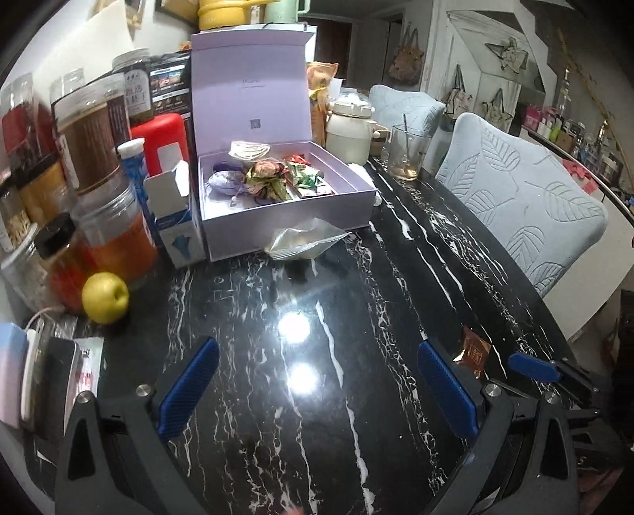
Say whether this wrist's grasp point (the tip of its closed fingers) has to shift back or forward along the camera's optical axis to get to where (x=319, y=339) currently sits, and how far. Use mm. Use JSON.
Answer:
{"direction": "forward", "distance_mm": 83}

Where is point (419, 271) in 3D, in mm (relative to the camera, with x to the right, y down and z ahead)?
(129, 4, 286)

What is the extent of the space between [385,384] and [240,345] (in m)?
0.13

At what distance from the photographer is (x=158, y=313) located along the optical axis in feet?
0.69

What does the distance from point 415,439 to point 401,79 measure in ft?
8.31

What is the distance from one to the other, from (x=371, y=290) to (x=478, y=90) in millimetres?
2541

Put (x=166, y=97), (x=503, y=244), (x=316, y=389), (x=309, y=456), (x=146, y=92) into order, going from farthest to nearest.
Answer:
1. (x=503, y=244)
2. (x=166, y=97)
3. (x=146, y=92)
4. (x=316, y=389)
5. (x=309, y=456)

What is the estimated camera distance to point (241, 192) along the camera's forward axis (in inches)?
14.28

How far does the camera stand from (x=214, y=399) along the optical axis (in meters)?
0.16

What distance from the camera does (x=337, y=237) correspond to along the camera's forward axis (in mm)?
257

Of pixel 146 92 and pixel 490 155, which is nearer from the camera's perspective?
pixel 146 92

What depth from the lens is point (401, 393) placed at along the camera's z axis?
18.0 centimetres

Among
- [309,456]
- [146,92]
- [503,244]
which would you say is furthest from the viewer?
[503,244]

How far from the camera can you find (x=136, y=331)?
0.19 meters

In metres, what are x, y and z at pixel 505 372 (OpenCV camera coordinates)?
(0.207, 0.114, 0.188)

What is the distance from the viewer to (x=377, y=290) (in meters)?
0.26

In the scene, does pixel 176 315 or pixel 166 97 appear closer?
pixel 176 315

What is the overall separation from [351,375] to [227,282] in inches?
6.23

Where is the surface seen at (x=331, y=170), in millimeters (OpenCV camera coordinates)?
(27, -169, 398)

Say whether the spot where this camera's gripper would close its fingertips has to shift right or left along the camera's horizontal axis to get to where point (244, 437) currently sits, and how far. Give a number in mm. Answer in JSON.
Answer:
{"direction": "left", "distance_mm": 54}

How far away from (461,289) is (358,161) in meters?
0.33

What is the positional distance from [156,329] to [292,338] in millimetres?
138

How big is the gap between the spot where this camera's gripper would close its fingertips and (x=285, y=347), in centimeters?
8.7

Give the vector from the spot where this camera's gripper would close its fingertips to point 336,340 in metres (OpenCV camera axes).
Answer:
(0.019, 0.031, 0.084)

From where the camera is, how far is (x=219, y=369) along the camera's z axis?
0.18 metres

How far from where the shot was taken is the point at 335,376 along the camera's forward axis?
190 millimetres
